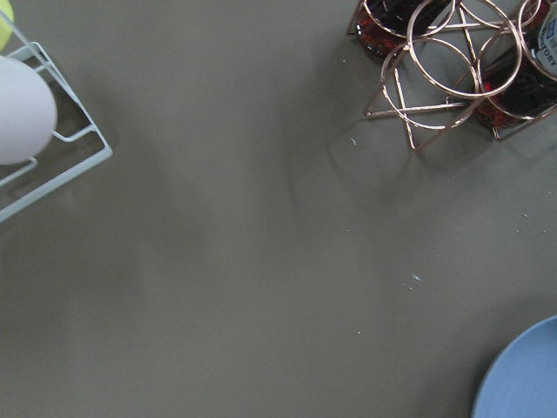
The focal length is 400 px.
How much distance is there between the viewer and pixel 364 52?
0.364m

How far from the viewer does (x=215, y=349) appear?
30.0 centimetres

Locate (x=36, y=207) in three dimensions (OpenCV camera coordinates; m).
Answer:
(-0.183, -0.003, 0.305)

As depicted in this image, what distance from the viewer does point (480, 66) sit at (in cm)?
36.8

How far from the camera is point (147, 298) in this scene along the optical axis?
0.302m

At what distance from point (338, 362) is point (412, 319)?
2.72 inches

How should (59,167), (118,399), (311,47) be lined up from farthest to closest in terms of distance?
1. (311,47)
2. (59,167)
3. (118,399)

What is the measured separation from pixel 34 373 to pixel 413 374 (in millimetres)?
279

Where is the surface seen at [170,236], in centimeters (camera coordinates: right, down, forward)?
(-8.4, 1.9, 31.2)

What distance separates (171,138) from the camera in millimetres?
328

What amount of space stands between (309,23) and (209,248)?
22.0 cm

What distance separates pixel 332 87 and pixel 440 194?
5.19 inches

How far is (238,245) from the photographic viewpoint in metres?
0.318

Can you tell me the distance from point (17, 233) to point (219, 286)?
6.07 inches

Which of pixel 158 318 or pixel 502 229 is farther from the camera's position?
pixel 502 229

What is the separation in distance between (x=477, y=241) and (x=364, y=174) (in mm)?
111

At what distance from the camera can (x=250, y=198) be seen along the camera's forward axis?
326 mm

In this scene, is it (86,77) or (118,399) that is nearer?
(118,399)

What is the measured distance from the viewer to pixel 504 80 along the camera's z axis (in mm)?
301

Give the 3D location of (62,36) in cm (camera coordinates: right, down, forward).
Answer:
(-17.9, -14.5, 33.4)

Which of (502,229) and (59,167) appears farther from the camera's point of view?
(502,229)

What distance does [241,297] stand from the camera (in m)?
0.310

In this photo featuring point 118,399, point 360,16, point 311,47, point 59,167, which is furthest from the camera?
point 311,47
